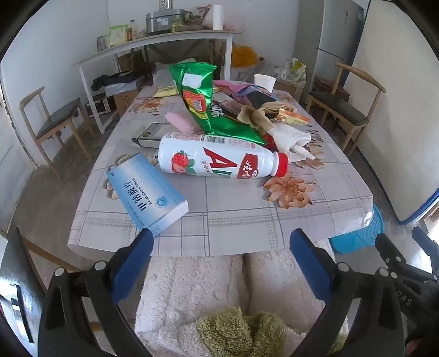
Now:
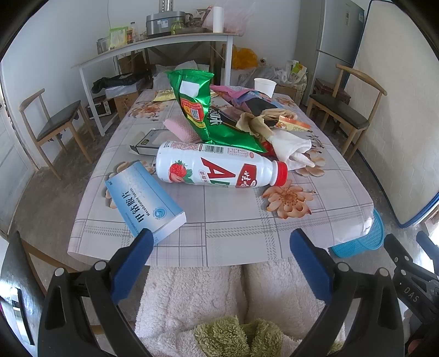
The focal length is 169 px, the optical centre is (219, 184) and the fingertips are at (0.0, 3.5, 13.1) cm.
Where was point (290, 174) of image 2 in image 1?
[291, 166]
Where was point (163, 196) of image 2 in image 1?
[166, 186]
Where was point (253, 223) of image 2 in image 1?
[255, 213]
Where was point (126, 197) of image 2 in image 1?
[128, 187]
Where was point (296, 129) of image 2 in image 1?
[295, 122]
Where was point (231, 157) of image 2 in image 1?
[232, 147]
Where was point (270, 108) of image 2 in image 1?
[270, 101]
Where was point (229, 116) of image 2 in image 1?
[230, 109]
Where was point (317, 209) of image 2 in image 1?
[318, 200]
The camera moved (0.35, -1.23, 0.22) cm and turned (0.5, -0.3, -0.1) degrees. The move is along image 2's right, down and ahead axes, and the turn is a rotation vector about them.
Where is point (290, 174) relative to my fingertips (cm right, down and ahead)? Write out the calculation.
In image 1: (291, 166)
Lens distortion: small
Corrected for the turn = (291, 166) rotated by (-0.5, 0.3, 0.1) degrees = (292, 168)
Shift in y = 168 - 174 = -6 px, too small to triangulate
Estimated depth ~ 29.4 cm
Right of the camera ~ 13.3 cm
Down from the camera ~ -1.8 cm
From the fingertips = (right, down, depth) - fingertips = (13.3, -1.8, 29.4) - (0.0, 3.5, 13.1) = (13.3, -5.3, 16.3) cm
Between the fingers? no
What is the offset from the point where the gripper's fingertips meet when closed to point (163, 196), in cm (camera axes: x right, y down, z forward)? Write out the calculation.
In image 1: (166, 186)
Lens distortion: small
Corrected for the turn = (166, 186) rotated by (-0.5, 0.3, 0.1) degrees = (167, 187)
Shift in y = 187 - 196 = -9 px, too small to triangulate
Estimated depth ~ 21.7 cm
Right of the camera ~ -7.5 cm
Down from the camera ~ 1.7 cm
From the fingertips = (right, down, depth) - fingertips = (-7.5, 1.7, 21.7) - (0.0, 3.5, 13.1) = (-7.5, -1.8, 8.6) cm
Between the fingers? no
